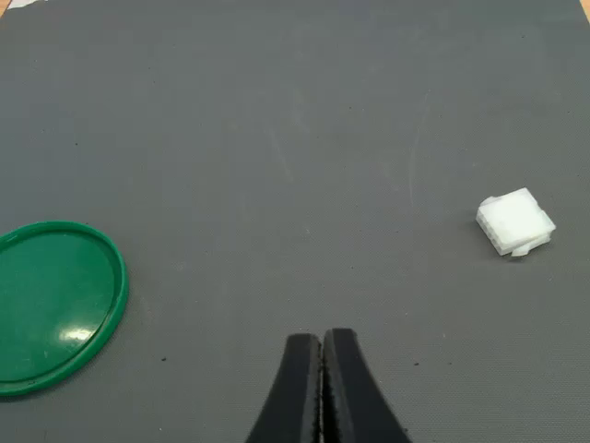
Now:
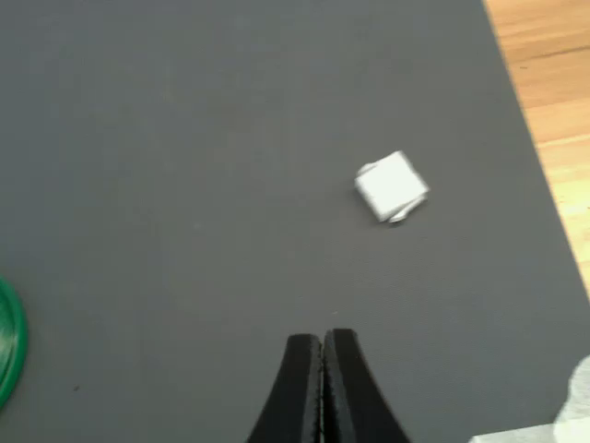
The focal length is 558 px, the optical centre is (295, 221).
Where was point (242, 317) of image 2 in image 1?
[342, 320]
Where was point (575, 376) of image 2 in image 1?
out of view
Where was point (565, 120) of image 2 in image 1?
out of view
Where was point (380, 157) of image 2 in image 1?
[503, 193]
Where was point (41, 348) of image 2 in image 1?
[137, 315]
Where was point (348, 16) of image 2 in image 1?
[481, 74]
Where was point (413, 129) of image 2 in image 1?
[541, 176]
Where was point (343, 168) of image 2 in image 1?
[464, 200]
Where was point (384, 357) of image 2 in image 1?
[493, 389]
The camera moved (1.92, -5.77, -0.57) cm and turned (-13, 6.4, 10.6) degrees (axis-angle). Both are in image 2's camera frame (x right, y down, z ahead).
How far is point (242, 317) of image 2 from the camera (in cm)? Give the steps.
Same point in image 1: (342, 320)
Lens distortion: small
Without the rotation = (342, 320) rotated by (13, -6.4, -10.6) degrees = (285, 188)
Parallax in y = 188 - 317 = -129 px
Pixels from centre = 188 - 221 = -33 px
Depth = (focal length × move down - pixels from centre × move ahead) / parallax = (558 × (-5.77) - (-33) × (-0.57)) / (-129) = (-3219.66 - 18.81) / (-129) = -3238.47 / (-129) = 25.1 cm
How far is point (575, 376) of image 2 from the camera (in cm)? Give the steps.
Same point in image 1: out of view, so can't triangulate
Estimated depth ≈ 23.1 cm
